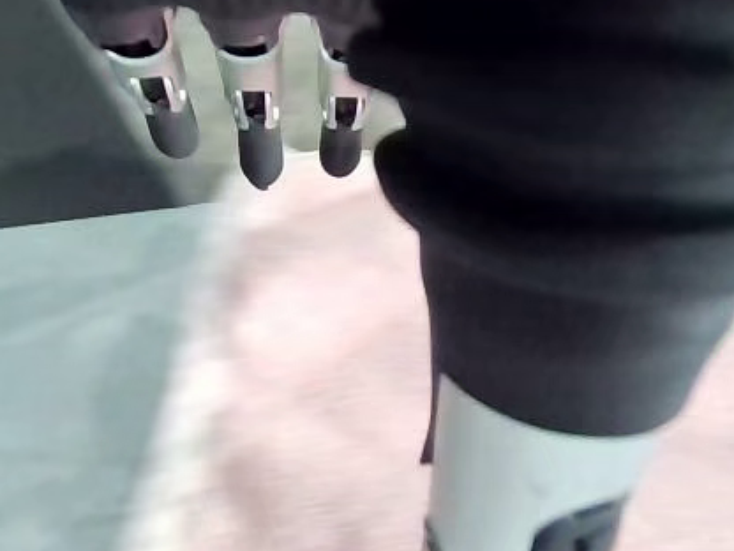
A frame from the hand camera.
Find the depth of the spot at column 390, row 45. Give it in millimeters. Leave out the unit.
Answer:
63
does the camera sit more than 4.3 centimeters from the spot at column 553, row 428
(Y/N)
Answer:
Y
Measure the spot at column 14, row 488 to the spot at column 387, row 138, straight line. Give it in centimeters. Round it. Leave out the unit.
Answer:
29
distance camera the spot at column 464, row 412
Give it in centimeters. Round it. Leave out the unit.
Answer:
8
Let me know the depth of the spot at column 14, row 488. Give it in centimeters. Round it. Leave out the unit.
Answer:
27
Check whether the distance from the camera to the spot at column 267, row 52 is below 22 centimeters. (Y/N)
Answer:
Y
